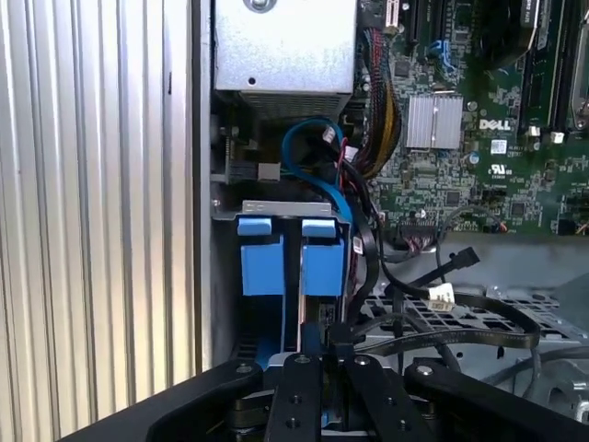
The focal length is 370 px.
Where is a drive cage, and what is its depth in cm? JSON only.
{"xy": [275, 209], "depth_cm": 18.0}
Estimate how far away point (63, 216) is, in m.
0.336
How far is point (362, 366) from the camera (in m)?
0.109
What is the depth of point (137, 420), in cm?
8.3
